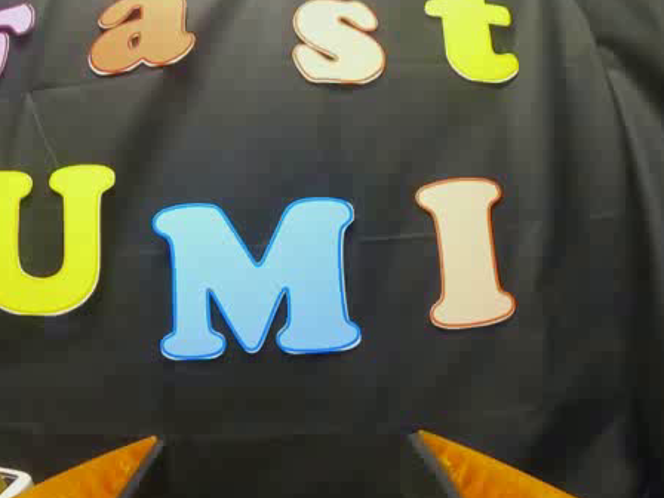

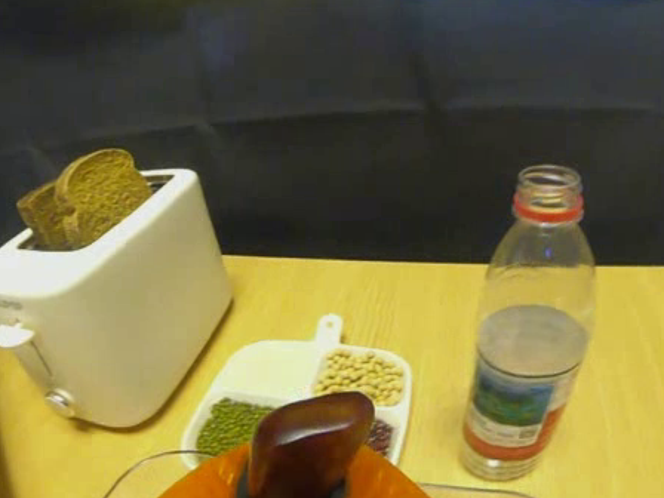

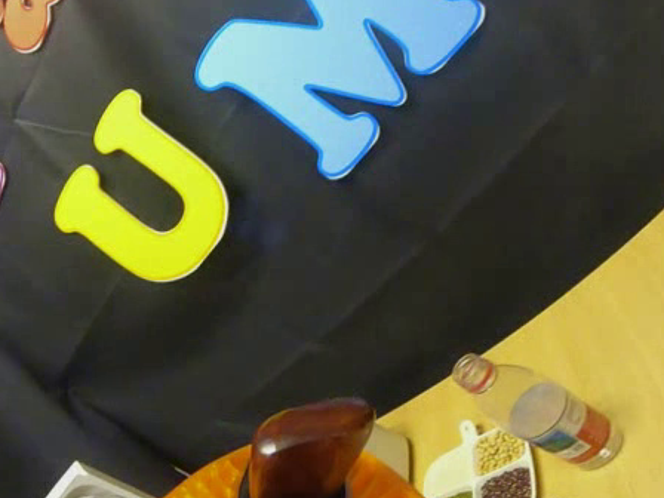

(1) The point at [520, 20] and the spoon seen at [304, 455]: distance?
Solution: About 0.635 m.
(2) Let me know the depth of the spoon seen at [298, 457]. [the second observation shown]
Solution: Close to 0.095 m.
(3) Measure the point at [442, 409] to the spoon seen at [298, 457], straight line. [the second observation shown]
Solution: It's about 0.278 m.
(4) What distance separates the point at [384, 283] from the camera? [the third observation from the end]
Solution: The camera is 0.841 m from the point at [384, 283].
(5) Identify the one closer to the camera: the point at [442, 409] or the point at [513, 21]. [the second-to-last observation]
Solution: The point at [442, 409], it seems.
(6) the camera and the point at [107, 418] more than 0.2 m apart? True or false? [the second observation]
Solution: True.
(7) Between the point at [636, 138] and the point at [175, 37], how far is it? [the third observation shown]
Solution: Looks like 0.697 m.
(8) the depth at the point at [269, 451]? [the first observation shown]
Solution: Depth: 0.775 m.
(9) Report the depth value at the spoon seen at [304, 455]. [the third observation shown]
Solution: That's 0.094 m.
